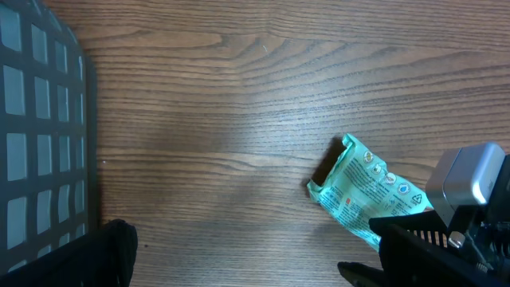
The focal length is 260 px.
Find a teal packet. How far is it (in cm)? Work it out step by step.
Pixel: (363, 192)
Endpoints: (343, 226), (387, 170)
Size in pixels = √((387 − 343)² + (226 − 170)²) = 71 px
Actual size ≈ 6.9 cm
Distance = focal length × actual size / size in pixels = 260 × 6.9 / 71 = 25.3 cm
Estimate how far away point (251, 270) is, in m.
0.268
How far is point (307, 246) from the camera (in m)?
0.271
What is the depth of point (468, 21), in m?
0.279
